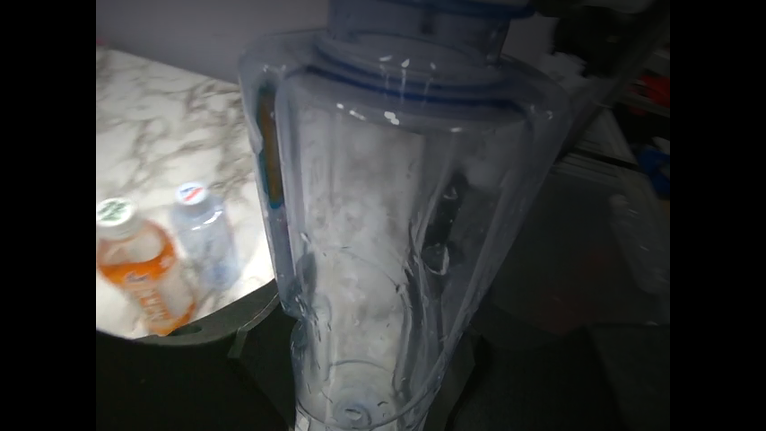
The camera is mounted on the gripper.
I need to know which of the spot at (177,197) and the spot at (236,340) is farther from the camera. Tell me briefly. The spot at (177,197), it's more distant.
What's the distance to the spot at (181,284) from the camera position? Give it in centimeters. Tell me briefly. Roughly 38 cm.
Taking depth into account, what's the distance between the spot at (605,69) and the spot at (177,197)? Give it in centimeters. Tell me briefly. Estimated: 48 cm.
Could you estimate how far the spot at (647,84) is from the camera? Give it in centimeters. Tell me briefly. Looks like 121 cm.
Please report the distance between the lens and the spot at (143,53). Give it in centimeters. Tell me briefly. Roughly 77 cm.
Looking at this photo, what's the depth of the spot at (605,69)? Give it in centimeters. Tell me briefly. It's roughly 39 cm from the lens.
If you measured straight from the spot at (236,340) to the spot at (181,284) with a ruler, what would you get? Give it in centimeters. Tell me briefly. 37 cm or so.
